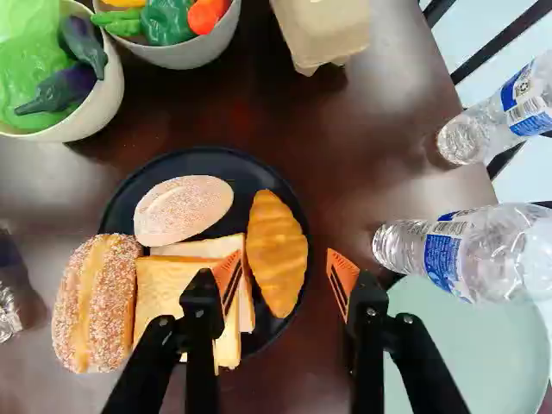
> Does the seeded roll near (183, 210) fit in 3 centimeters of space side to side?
no
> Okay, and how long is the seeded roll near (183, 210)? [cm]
roughly 10.5 centimeters
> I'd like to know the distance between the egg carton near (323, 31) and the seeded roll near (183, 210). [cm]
roughly 23.6 centimeters
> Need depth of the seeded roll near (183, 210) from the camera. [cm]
roughly 20.5 centimeters
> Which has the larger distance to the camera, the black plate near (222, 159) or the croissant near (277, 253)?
the black plate
